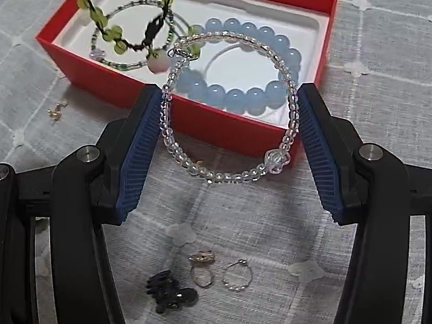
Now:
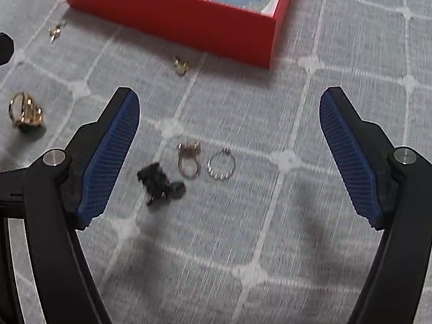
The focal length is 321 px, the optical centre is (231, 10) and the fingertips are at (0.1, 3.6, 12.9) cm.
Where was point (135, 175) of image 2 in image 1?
[144, 279]
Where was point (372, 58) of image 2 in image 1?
[407, 148]
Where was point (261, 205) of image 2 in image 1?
[279, 314]
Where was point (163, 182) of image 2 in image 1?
[174, 291]
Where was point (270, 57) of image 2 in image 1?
[294, 155]
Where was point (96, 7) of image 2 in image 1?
[98, 91]
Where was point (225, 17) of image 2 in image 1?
[244, 127]
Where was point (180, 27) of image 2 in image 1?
[191, 125]
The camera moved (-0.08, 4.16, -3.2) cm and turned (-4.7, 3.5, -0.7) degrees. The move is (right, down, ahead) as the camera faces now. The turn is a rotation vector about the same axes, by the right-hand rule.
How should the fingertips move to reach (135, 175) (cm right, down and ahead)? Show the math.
Same point in image 1: (144, 279)
Lens distortion: too large to triangulate
Depth ≈ 17.0 cm
Right of the camera ≈ -5.8 cm
Down from the camera ≈ 10.0 cm
From the fingertips = (right, down, depth) − fingertips = (-5.8, 10.0, 17.0) − (0.1, 3.6, 12.9) = (-5.9, 6.4, 4.1) cm
Would closing now pinch that exact spot? no
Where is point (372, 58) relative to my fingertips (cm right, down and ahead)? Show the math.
Same point in image 1: (407, 148)
Lens distortion: too large to triangulate
Depth ≈ 21.9 cm
Right of the camera ≈ 10.4 cm
Down from the camera ≈ 3.5 cm
From the fingertips = (right, down, depth) − fingertips = (10.4, 3.5, 21.9) − (0.1, 3.6, 12.9) = (10.3, -0.1, 9.0) cm
Would closing now pinch that exact spot? no
